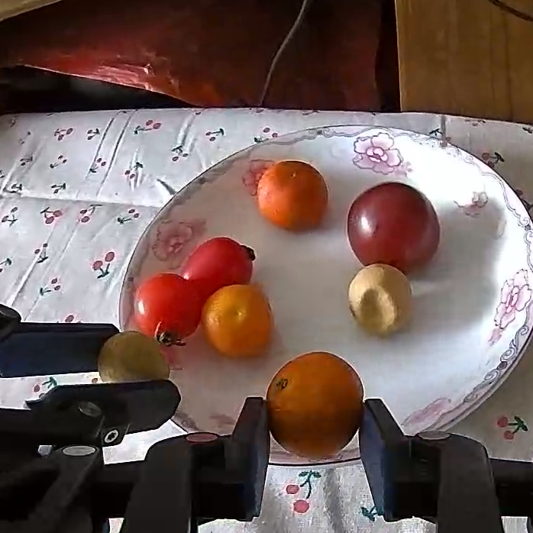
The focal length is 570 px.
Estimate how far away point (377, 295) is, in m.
0.227
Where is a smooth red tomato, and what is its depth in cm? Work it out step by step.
Pixel: (393, 221)
Opposite edges: (348, 216), (439, 235)
Apparent span = √((439 - 348)² + (235 - 216)²) = 93 px
Physical span ≈ 4.1 cm
Distance = focal length × physical span / apparent span = 570 × 4.1 / 93 = 25.1 cm
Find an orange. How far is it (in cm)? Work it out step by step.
Pixel: (312, 396)
Opposite edges: (314, 352), (314, 458)
Apparent span = 458 - 352 = 106 px
Physical span ≈ 2.8 cm
Distance = focal length × physical span / apparent span = 570 × 2.8 / 106 = 15.1 cm
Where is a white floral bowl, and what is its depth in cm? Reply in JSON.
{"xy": [465, 337], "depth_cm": 22.8}
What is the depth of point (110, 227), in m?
0.321
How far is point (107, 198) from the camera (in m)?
0.340
